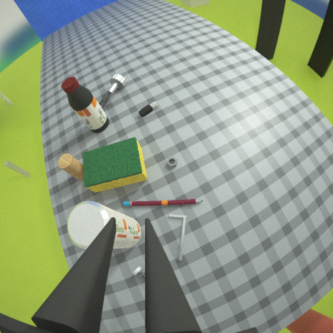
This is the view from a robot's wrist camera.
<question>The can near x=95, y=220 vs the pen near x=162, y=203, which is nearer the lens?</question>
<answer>The can, it seems.</answer>
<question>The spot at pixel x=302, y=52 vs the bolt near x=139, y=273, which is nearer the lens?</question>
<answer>The bolt near x=139, y=273, it seems.</answer>
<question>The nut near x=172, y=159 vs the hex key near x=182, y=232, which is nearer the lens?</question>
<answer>The hex key, it seems.</answer>
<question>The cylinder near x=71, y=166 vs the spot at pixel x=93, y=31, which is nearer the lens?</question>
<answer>The cylinder near x=71, y=166, it seems.</answer>
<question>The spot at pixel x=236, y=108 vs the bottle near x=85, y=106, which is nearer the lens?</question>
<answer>The bottle near x=85, y=106, it seems.</answer>
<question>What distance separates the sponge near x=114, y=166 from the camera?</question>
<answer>Maybe 0.304 m.</answer>
